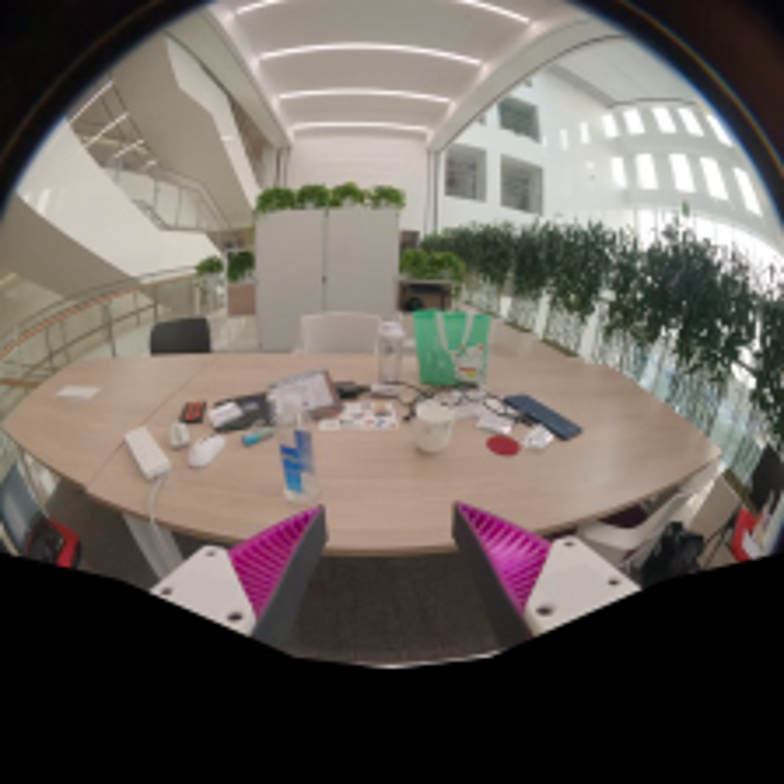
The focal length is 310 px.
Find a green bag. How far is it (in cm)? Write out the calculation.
Pixel: (449, 344)
Opposite edges: (451, 313), (451, 383)
Span in the image = 383 − 313 = 70 px
Physical span ≈ 24.5 cm
Distance = focal length × physical span ÷ span in the image = 310 × 24.5 ÷ 70 = 108.5 cm
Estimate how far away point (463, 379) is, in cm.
106.0
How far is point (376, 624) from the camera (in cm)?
111.9
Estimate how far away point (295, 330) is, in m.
3.254
